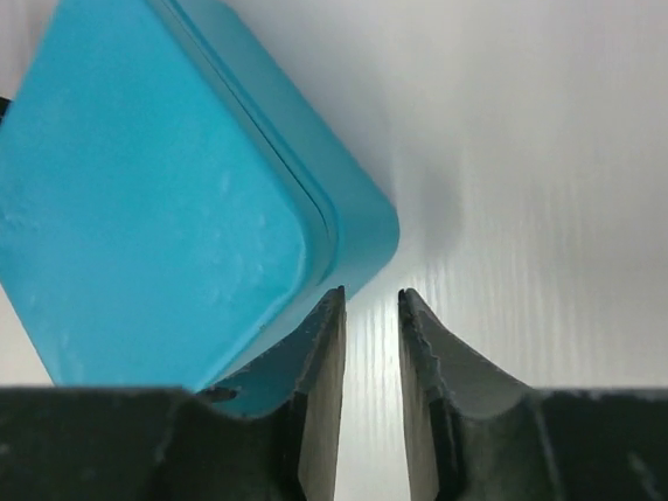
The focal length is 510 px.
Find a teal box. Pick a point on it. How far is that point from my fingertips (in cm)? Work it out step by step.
Where the fingertips would meet: at (370, 298), depth ≈ 15.0 cm
Teal box: at (180, 209), depth ≈ 20.4 cm
Forward = object depth − fingertip depth = 20.4 − 15.0 = 5.4 cm
Right of the fingertips ≈ -7.7 cm
Down from the fingertips ≈ -3.0 cm
Straight-line distance = √(forward² + right² + down²) = √(5.4² + (-7.7)² + (-3.0)²) = 9.9 cm
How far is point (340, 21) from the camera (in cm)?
24.3
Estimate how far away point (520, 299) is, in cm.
21.4
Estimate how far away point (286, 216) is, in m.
0.18
